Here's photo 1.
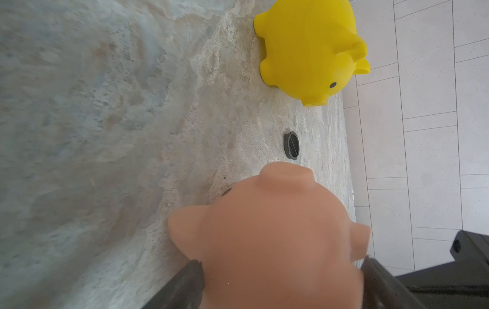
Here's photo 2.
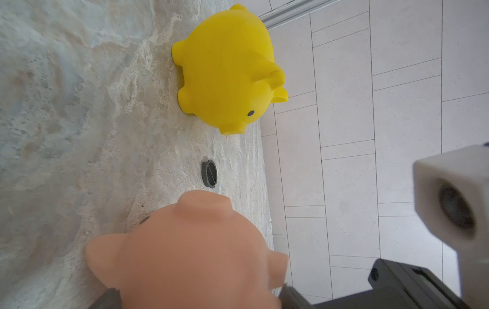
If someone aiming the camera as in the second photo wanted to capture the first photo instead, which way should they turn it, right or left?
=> left
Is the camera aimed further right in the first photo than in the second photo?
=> no
